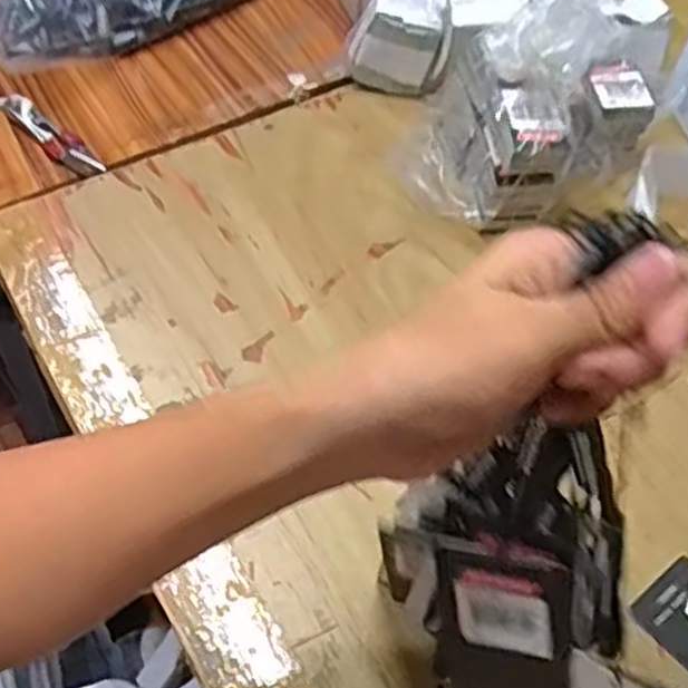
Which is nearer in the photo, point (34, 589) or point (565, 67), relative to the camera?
point (34, 589)

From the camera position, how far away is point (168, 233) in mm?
592

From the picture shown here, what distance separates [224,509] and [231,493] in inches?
0.46

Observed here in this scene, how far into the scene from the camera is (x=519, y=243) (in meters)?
0.258

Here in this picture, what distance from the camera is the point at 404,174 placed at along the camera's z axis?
0.610m

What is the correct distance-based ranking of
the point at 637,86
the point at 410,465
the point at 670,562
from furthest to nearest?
1. the point at 637,86
2. the point at 670,562
3. the point at 410,465

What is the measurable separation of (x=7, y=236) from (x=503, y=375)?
437 millimetres

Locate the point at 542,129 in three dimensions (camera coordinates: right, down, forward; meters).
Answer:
(0.117, -0.128, 0.563)

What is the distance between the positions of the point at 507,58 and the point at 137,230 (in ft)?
0.844

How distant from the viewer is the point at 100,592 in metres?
0.286

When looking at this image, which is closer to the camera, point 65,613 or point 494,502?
point 65,613

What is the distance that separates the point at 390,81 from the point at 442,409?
47.9 cm

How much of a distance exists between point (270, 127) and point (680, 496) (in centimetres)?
37.4

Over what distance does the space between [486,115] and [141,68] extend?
293 millimetres

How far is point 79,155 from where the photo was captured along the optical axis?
63.5 cm

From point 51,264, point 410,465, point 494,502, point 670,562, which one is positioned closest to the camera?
point 410,465

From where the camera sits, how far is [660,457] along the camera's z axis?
52.8 centimetres

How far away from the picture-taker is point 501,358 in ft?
0.790

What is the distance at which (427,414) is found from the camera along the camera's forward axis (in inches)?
9.69

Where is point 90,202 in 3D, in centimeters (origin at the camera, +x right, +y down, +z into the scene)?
(-17.7, -9.7, 59.8)

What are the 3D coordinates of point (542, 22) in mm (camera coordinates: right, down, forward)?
(109, -181, 534)

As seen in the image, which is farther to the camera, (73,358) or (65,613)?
(73,358)

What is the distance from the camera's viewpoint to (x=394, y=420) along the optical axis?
0.248m
